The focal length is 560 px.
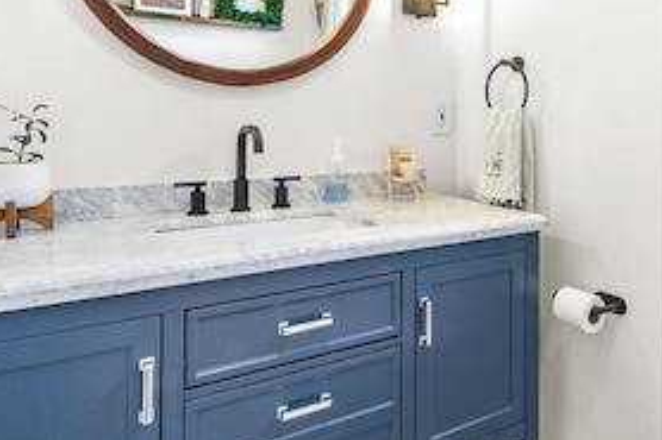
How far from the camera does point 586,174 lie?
1.52 metres

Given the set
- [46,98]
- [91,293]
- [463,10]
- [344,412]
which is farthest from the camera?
[463,10]

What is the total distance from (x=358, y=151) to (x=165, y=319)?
3.19 feet

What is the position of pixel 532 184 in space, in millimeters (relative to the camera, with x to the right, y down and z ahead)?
(655, -116, 1708)

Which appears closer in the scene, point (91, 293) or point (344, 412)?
point (91, 293)

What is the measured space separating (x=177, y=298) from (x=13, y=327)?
0.24 m

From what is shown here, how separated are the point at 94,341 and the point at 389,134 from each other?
3.82 feet

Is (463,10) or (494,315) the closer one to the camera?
(494,315)

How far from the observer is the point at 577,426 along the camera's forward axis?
1665mm

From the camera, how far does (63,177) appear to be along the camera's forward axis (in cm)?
164

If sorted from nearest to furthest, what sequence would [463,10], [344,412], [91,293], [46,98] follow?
[91,293] < [344,412] < [46,98] < [463,10]

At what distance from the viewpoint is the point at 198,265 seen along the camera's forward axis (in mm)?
1130

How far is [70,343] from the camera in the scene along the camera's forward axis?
1098 millimetres

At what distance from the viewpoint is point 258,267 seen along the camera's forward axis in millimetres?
1179

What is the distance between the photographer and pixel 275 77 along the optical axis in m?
1.77

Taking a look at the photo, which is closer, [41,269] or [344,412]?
[41,269]

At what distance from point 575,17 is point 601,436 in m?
1.21

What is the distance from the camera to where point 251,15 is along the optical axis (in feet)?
5.66

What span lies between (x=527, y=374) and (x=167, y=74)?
132 centimetres

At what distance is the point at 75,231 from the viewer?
59.7 inches

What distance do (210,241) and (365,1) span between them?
38.5 inches

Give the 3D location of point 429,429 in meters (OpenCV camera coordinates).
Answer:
(0.26, 0.50, 1.42)

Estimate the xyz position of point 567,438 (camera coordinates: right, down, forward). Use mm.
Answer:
(739, 659, 1707)
